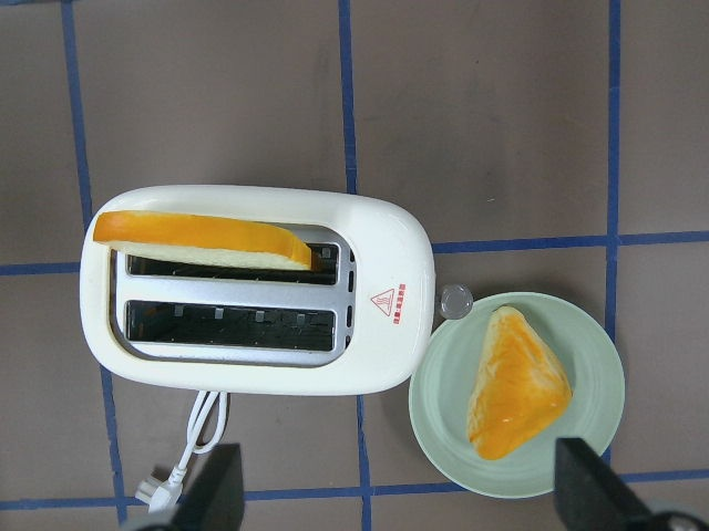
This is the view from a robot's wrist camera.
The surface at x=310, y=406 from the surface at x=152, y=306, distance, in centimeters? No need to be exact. 21 cm.
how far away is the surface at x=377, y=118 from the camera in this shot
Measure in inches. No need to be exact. 18 in.
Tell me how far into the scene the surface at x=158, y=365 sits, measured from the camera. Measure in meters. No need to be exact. 0.32 m.
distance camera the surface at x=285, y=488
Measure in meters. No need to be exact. 0.51 m.
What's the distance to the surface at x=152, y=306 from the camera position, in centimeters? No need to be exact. 35 cm.
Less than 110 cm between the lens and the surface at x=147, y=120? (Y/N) Y.
